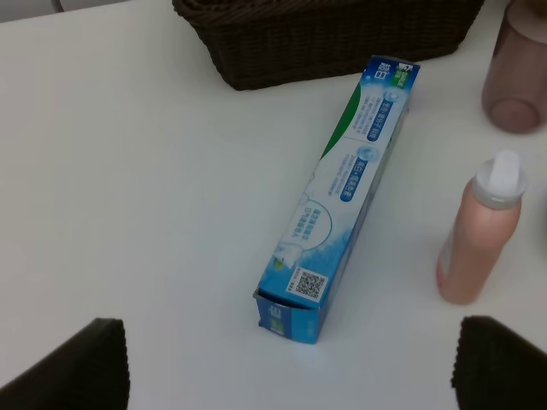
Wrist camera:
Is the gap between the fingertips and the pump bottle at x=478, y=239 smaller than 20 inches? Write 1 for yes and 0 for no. 1
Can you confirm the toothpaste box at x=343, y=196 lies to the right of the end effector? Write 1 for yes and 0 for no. 1
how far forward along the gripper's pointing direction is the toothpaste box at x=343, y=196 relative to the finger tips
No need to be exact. 22 centimeters.
